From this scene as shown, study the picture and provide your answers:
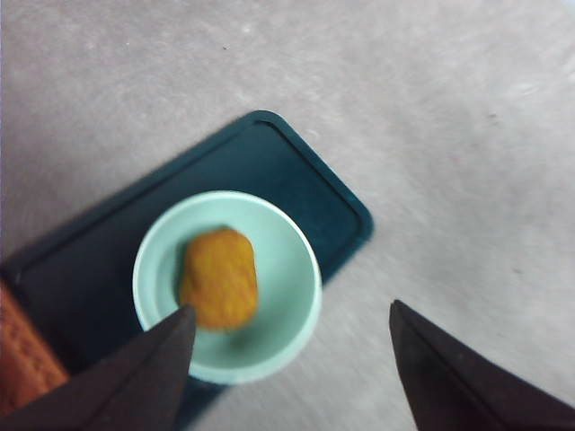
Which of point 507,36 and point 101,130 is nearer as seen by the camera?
point 101,130

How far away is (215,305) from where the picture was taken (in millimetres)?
274

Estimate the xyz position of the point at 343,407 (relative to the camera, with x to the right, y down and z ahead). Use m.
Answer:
(0.038, 0.146, 0.312)

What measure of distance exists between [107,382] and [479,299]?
0.378 metres

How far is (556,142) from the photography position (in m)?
0.521

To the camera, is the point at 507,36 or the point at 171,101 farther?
the point at 507,36

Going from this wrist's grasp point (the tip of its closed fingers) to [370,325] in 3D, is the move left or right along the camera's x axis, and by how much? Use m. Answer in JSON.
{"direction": "right", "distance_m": 0.064}

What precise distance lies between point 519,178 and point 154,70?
1.353 ft

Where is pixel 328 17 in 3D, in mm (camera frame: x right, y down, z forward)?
(41, -236, 487)

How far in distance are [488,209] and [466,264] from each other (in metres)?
0.077

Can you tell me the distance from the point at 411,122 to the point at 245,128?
19.2cm

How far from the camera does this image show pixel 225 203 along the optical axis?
29.8 centimetres

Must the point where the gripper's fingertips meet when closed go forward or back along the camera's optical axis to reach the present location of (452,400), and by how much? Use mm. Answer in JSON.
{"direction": "back", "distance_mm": 39}

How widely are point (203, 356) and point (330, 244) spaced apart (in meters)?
0.149

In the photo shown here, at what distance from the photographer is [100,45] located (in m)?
0.376

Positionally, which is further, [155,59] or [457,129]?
[457,129]

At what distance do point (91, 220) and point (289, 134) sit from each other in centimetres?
19.0

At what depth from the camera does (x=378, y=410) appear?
319 mm

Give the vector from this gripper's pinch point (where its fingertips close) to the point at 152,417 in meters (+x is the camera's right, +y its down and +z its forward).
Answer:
(-0.034, 0.017, -0.029)

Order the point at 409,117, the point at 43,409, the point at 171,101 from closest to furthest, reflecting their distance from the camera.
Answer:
1. the point at 43,409
2. the point at 171,101
3. the point at 409,117

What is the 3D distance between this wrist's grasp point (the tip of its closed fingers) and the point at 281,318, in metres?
0.178

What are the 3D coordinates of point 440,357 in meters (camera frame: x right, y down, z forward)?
(0.031, 0.030, 0.088)

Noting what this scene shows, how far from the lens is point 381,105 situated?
454mm

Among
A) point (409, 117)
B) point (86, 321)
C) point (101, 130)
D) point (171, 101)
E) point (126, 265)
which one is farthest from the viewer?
point (409, 117)

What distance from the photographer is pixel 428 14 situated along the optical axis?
54.8 centimetres

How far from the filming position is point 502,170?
47.1 centimetres

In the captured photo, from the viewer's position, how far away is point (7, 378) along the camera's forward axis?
23.1cm
